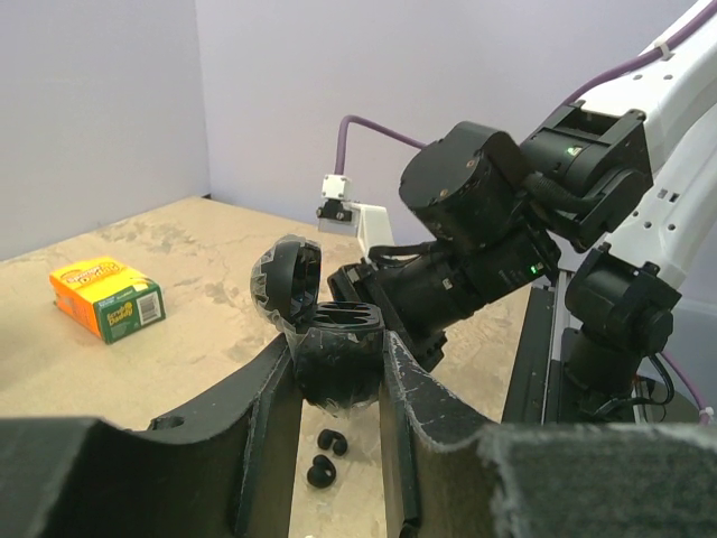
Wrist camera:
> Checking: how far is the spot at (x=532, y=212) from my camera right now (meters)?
0.290 m or so.
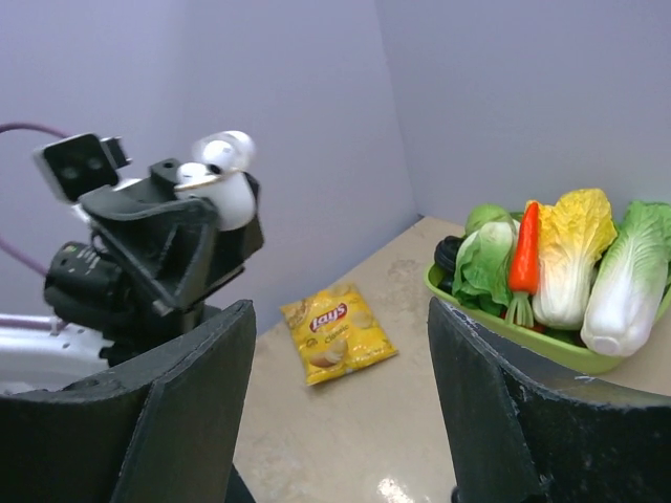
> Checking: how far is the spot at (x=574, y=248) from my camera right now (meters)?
0.593 m or so.
